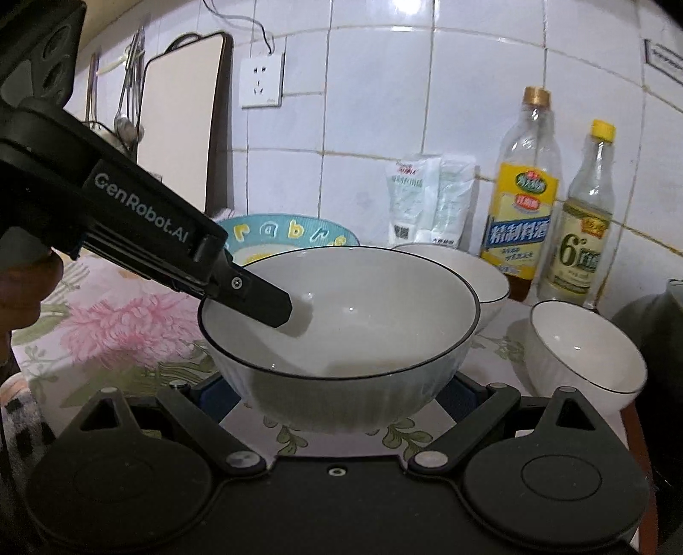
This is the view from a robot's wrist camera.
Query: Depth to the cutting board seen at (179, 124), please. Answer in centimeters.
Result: approximately 49.7 centimeters
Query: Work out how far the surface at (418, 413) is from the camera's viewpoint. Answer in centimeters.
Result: approximately 20.8 centimeters
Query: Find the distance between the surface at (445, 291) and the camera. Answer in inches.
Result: approximately 5.6 inches
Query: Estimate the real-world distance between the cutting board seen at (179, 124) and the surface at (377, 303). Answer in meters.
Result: approximately 0.573 meters
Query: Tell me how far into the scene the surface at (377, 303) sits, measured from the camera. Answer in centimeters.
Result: approximately 17.3 centimeters
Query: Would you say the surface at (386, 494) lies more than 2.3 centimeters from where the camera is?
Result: yes
